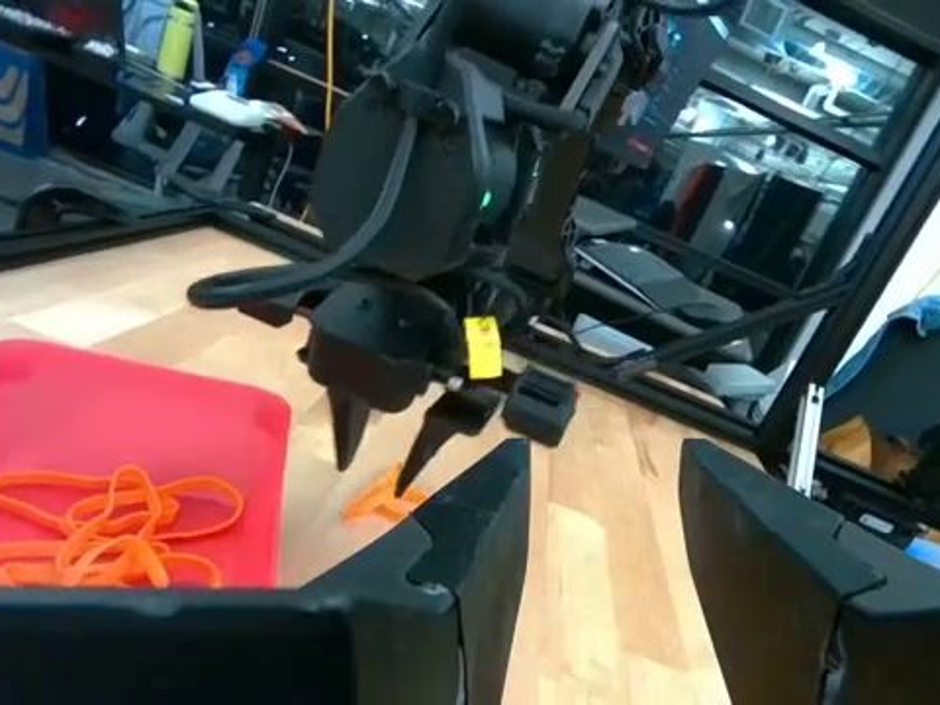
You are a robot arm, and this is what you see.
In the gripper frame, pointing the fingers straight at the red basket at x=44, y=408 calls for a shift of 0.245 meters left and 0.065 meters down.
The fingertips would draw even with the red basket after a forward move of 0.168 meters.
